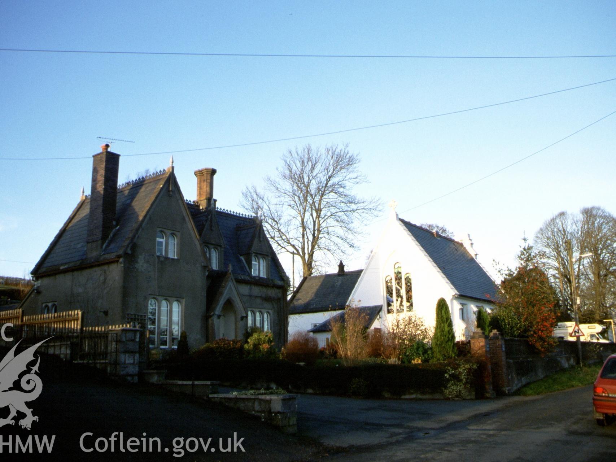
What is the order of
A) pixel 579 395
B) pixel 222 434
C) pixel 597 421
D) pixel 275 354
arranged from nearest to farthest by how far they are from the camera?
pixel 222 434
pixel 597 421
pixel 579 395
pixel 275 354

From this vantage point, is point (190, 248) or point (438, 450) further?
point (190, 248)

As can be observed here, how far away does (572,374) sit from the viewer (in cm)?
2562

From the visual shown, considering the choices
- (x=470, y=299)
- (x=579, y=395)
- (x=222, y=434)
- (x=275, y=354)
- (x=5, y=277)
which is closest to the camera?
(x=222, y=434)

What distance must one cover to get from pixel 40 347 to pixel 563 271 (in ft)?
141

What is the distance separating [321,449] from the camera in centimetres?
1088

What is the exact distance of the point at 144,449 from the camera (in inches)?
352

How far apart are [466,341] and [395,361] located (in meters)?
3.90

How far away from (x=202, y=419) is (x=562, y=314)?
39820mm

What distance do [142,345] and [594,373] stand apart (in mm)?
20837

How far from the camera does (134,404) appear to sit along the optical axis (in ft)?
38.1

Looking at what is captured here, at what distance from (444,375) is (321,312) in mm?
21047

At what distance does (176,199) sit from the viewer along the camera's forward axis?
25.5m

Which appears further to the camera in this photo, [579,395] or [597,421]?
[579,395]

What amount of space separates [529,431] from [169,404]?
8.14 metres

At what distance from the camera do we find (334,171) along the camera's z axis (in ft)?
142

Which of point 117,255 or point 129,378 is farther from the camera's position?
point 117,255

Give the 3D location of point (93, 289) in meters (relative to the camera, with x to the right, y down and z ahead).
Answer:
(-9.05, 2.47, 23.28)

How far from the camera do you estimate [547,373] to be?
1026 inches

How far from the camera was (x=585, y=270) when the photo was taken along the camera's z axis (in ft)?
151

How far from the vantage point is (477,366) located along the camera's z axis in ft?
67.9

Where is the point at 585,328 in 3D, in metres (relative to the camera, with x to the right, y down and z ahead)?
(18.65, 6.54, 37.94)

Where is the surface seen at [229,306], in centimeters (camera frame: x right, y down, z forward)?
(-386, 371, 2737)
